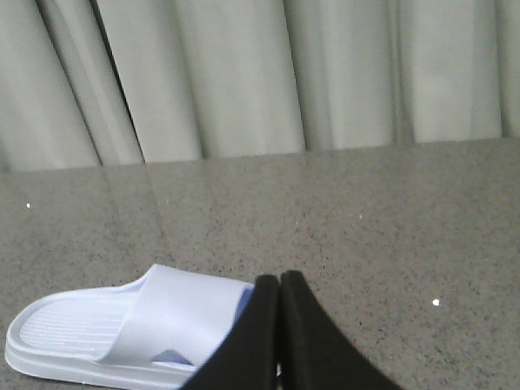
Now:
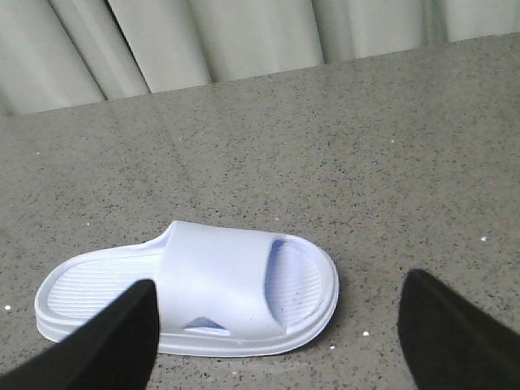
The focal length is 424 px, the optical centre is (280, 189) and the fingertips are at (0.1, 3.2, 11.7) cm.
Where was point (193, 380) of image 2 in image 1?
out of view
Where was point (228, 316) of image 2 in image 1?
[196, 350]
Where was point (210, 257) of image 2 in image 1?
[184, 296]
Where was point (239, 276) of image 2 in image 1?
[209, 315]
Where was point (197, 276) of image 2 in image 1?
[171, 311]
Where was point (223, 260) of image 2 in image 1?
[197, 300]
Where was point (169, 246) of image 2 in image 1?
[145, 287]
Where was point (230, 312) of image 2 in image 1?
[198, 346]
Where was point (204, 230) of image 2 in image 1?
[181, 275]
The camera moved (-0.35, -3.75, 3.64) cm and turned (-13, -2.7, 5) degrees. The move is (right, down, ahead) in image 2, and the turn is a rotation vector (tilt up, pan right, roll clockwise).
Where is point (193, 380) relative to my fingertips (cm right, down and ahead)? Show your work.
In image 1: out of view, so can't triangulate
Estimated depth ≈ 29.2 cm
Right of the camera ≈ -5.9 cm
Down from the camera ≈ 13.0 cm
From the fingertips = (right, down, depth) - fingertips = (-5.9, 13.0, 29.2) - (0.1, 3.2, 11.7) = (-6.0, 9.8, 17.5) cm
Would the fingertips close on that exact spot? no
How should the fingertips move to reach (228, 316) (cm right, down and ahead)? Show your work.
In image 1: (196, 350)
Lens distortion: small
Without the rotation = (196, 350) rotated by (13, 2.7, -5) degrees = (230, 252)
Disparity in y = 252 - 316 = -64 px
Pixels from centre = 252 - 189 = 63 px
Depth = (focal length * move down - pixels from centre * move ahead) / disparity = (424 * (-3.75) - 63 * 3.64) / (-64) = (-1590 - 229.32) / (-64) = -1819.32 / (-64) = 28.4 cm
Right of the camera = (x - centre x) * depth / focal length = (228 - 280) * 28.4 / 424 = -3.5 cm
Down from the camera = (y - centre y) * depth / focal length = (316 - 189) * 28.4 / 424 = 8.5 cm
From the fingertips = (right, down, depth) - fingertips = (-3.5, 8.5, 28.4) - (0.1, 3.2, 11.7) = (-3.6, 5.3, 16.7) cm
Would the fingertips close on that exact spot? no
